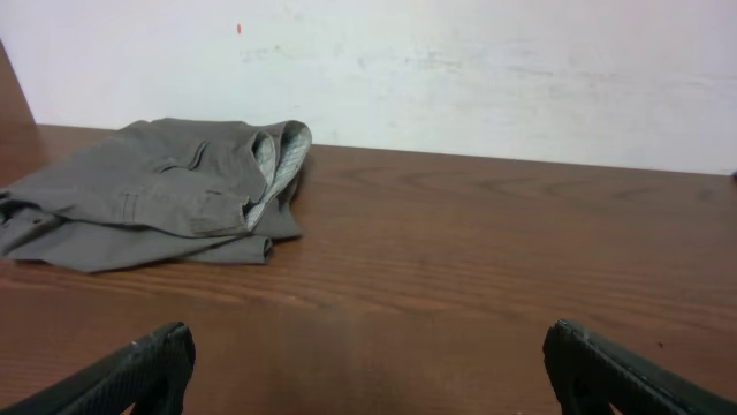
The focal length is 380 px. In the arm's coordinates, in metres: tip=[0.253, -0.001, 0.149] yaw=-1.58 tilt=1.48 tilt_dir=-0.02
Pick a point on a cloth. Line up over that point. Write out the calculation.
Cloth: pixel (177, 190)
Where the gripper would land: below the image
Error right in the image ≈ -0.176 m
Error up in the image ≈ 0.249 m
Image right, in the arm's axes = (cos(yaw), sin(yaw)) = (cos(-1.58), sin(-1.58)) = (-0.009, -1.000)
Image up, in the arm's axes = (-sin(yaw), cos(yaw)) = (1.000, -0.009)
Move = error right * image right + error up * image up = -0.176 * (-0.009, -1.000) + 0.249 * (1.000, -0.009) = (0.251, 0.174) m
Target = tip + move = (0.253, -0.001) + (0.251, 0.174) = (0.504, 0.173) m
Length of the move = sqrt(0.251^2 + 0.174^2) = 0.305 m
Lined up to begin with (within 0.02 m)? 0.305 >= 0.02, so no
